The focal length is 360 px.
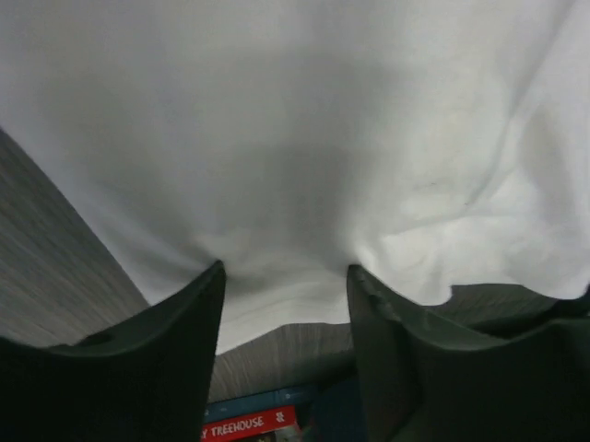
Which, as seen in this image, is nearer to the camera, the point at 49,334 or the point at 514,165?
the point at 514,165

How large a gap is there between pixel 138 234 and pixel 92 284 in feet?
0.137

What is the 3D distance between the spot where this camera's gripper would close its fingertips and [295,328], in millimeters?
87

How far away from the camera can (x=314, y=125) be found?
0.324 feet

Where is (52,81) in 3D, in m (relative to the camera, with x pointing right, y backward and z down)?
(-0.052, -0.077, -0.030)

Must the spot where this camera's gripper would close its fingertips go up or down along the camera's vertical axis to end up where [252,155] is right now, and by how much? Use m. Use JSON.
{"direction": "up", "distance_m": 0.038}

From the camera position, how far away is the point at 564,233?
150mm

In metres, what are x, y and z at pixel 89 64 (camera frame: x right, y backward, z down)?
(-0.044, -0.076, -0.033)

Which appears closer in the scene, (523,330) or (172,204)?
(172,204)

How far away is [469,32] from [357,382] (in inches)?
10.45

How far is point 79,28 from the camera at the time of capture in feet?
0.230

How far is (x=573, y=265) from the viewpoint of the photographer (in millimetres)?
164

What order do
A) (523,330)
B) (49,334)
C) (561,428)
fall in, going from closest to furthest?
(561,428) < (49,334) < (523,330)

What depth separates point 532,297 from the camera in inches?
10.55

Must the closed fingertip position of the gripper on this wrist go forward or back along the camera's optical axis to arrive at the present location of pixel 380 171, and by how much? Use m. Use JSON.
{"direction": "back", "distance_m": 0.033}

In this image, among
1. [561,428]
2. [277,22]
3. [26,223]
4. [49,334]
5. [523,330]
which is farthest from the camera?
[523,330]

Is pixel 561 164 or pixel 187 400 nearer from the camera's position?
pixel 187 400

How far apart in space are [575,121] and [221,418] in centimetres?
33.4

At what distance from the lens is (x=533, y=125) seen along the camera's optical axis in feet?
0.373

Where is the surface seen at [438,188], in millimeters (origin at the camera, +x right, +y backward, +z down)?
(51, -128, -12)

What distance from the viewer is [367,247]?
144 millimetres

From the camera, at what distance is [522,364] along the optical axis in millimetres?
44

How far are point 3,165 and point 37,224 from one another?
2.5 centimetres

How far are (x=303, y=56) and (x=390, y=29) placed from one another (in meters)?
0.021

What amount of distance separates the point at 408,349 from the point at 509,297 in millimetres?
228

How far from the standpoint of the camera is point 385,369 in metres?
0.090

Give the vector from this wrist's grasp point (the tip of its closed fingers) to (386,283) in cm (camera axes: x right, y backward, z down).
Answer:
(4.5, -1.7, 0.9)
